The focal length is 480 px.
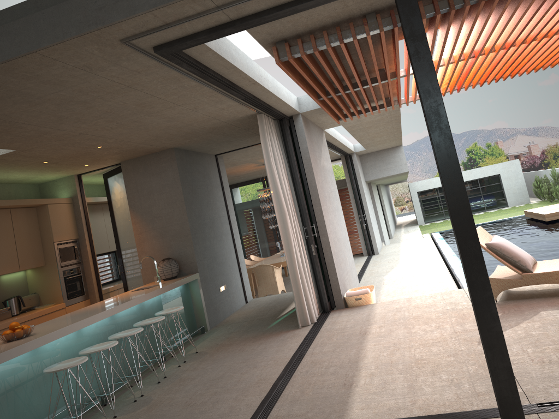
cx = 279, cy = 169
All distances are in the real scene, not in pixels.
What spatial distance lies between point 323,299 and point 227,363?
196 cm

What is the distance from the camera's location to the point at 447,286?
841cm

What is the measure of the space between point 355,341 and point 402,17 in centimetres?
363

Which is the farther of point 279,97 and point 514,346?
point 279,97

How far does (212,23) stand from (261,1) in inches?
16.3

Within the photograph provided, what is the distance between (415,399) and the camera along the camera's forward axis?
11.5 ft

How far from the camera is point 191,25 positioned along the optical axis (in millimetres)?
3438

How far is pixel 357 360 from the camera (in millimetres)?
4653

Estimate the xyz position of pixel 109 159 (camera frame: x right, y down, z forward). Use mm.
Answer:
(-2701, -150, 7662)

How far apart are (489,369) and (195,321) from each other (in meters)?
5.45

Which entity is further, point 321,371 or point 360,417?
point 321,371

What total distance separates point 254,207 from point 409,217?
91.0 ft

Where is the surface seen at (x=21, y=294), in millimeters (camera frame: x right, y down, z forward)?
(-4046, 1963, 7551)

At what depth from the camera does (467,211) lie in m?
2.92

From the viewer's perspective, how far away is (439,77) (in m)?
6.39

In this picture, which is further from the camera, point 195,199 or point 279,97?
point 195,199

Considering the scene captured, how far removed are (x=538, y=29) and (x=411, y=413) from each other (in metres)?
3.91

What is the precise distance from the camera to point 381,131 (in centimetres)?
1166

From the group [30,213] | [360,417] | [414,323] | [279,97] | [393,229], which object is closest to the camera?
[360,417]

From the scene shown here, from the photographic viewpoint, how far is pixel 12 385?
4128 mm

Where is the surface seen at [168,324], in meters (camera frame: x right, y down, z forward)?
(-1.55, 2.17, 6.74)

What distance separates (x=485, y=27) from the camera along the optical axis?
14.3ft

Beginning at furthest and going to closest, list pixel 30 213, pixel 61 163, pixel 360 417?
pixel 30 213
pixel 61 163
pixel 360 417
